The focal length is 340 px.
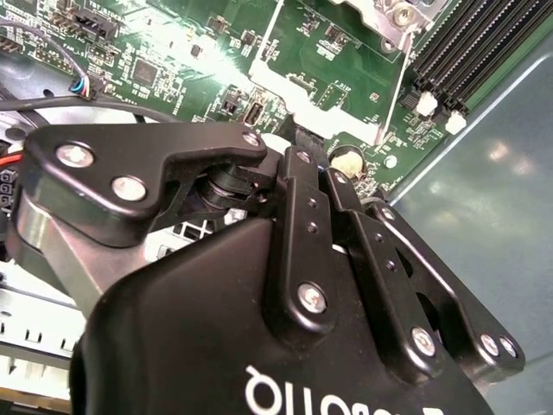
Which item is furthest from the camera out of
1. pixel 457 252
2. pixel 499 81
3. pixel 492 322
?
pixel 457 252

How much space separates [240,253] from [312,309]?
0.071 feet

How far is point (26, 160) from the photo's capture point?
0.227ft

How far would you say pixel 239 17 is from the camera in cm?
15.9

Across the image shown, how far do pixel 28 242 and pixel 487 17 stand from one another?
198mm

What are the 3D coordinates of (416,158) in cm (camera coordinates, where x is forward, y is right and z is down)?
(20.8, 8.6, -2.9)

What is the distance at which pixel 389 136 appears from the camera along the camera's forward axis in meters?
0.198

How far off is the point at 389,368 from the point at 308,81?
145 mm

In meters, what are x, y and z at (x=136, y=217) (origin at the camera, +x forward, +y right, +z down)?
(0.071, -0.029, 0.002)

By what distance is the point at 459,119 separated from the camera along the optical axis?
0.172 meters

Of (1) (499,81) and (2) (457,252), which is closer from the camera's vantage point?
(1) (499,81)

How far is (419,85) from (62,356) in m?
0.251

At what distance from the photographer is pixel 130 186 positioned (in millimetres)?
75

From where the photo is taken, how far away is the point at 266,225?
9.3 cm

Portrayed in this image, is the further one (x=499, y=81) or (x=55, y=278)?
(x=499, y=81)

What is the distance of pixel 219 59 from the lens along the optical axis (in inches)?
6.76

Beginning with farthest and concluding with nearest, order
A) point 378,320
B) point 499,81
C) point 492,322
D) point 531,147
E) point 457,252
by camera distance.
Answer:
point 457,252 → point 499,81 → point 531,147 → point 492,322 → point 378,320

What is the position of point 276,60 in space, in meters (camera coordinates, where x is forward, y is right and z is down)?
(0.172, 0.001, -0.073)

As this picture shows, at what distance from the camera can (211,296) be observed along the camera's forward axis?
0.217ft

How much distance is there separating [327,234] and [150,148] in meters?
0.052

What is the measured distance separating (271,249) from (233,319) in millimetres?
24

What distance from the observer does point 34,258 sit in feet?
0.267

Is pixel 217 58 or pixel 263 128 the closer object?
pixel 217 58
